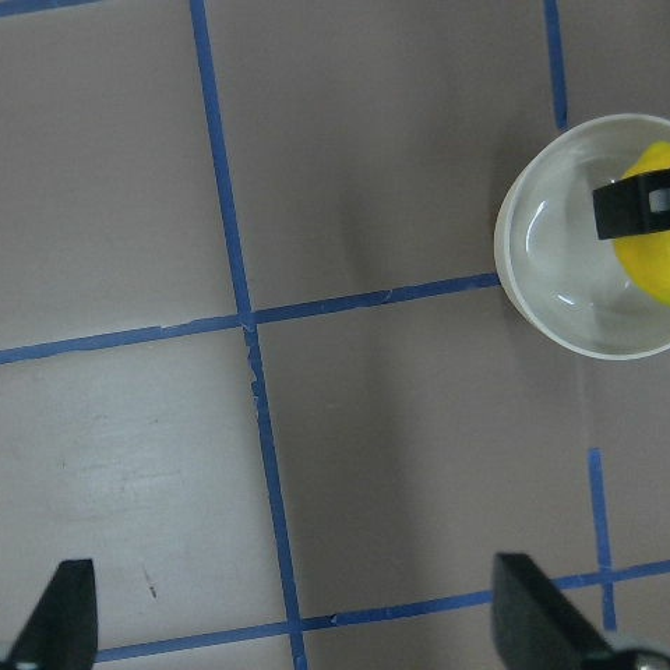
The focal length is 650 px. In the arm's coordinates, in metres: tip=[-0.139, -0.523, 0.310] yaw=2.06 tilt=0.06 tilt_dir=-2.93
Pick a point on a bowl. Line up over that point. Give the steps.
Bowl: at (563, 278)
Where the gripper would land: (253, 390)
Gap right in the picture ≈ 0.222 m
Gap up in the picture ≈ 0.077 m
Picture right, in the arm's axes = (cos(yaw), sin(yaw)) = (cos(2.06), sin(2.06)) = (-0.470, 0.883)
Picture up, in the arm's axes = (-sin(yaw), cos(yaw)) = (-0.883, -0.470)
Move = gap right × picture right + gap up × picture up = 0.222 × (-0.470, 0.883) + 0.077 × (-0.883, -0.470) = (-0.172, 0.160) m
Goal = tip + move = (-0.139, -0.523) + (-0.172, 0.160) = (-0.311, -0.363) m
Length of the move = √((-0.172)² + 0.160²) = 0.235 m
Lined up already (within 0.02 m)? 0.235 ≥ 0.02, so no
